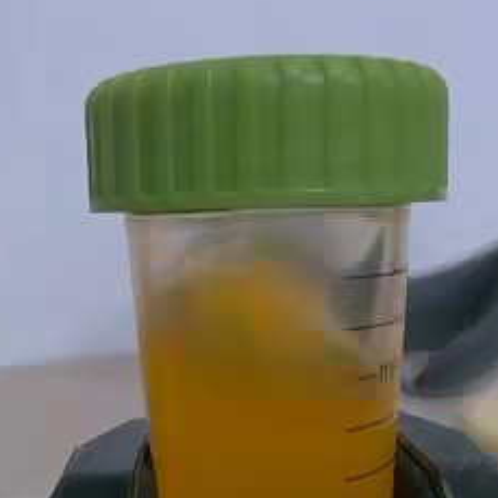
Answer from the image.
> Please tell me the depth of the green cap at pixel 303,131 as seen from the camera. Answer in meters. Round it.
about 0.07 meters
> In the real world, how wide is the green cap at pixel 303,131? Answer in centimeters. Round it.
about 1 centimeter
